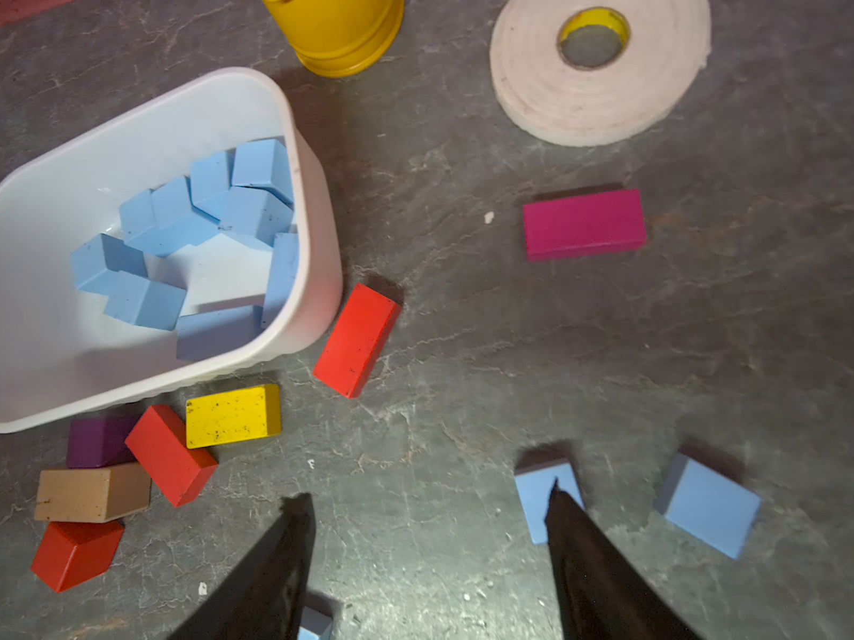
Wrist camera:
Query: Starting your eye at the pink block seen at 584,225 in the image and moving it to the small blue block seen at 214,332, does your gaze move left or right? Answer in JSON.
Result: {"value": "left"}
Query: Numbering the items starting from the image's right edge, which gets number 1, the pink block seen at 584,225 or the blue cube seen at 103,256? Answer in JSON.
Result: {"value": "the pink block"}
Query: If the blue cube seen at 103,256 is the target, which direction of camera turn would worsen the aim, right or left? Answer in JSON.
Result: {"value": "right"}
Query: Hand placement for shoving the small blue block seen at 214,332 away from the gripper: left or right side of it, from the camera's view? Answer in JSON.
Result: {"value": "right"}
